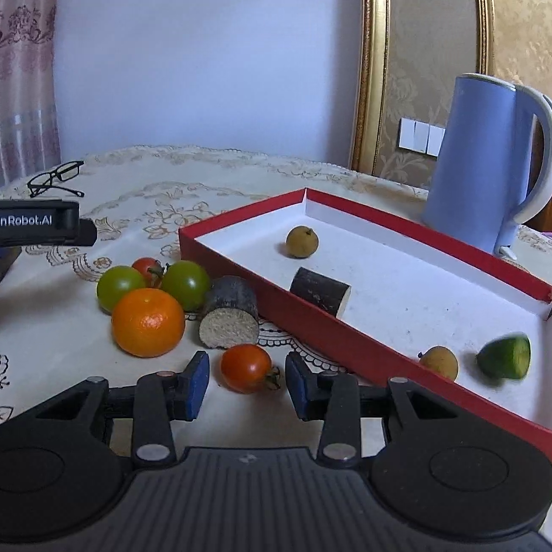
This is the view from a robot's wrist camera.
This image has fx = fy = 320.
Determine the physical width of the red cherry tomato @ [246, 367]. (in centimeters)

2.8 centimetres

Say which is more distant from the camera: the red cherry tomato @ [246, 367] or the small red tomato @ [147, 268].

The small red tomato

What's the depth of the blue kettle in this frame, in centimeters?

28.3 centimetres

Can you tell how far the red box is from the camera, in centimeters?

15.2 centimetres

